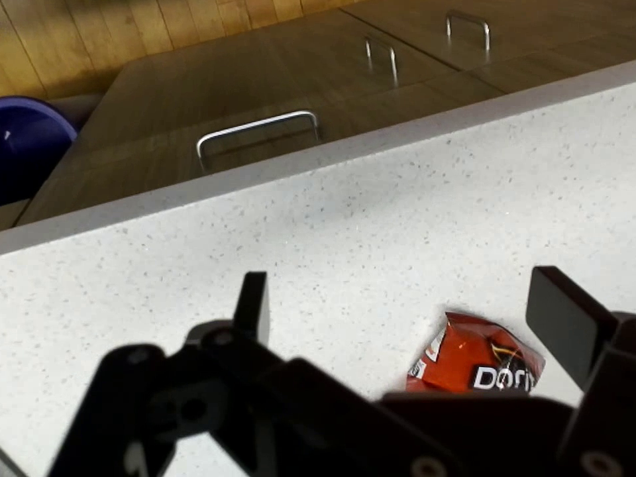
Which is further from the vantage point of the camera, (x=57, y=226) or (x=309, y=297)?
(x=309, y=297)

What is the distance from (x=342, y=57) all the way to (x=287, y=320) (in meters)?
0.436

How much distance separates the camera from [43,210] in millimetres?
411

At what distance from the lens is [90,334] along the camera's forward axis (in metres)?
0.335

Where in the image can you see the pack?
(473, 358)

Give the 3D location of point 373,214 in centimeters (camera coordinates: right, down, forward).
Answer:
(3.8, -1.6, 32.9)

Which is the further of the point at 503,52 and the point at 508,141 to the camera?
the point at 503,52

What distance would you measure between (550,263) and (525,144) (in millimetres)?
112

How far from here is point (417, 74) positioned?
52.7 cm

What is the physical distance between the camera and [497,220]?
13.92 inches

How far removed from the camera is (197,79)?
2.380ft

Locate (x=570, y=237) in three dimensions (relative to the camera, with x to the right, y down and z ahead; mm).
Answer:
(194, -1, 377)

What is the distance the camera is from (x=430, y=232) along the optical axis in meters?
0.347

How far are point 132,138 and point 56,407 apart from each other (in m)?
0.298

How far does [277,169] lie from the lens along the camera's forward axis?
313 mm

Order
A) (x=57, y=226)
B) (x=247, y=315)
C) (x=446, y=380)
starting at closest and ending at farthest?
1. (x=247, y=315)
2. (x=57, y=226)
3. (x=446, y=380)

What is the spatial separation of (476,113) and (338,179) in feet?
0.345

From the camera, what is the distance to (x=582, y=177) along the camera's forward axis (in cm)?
35.0
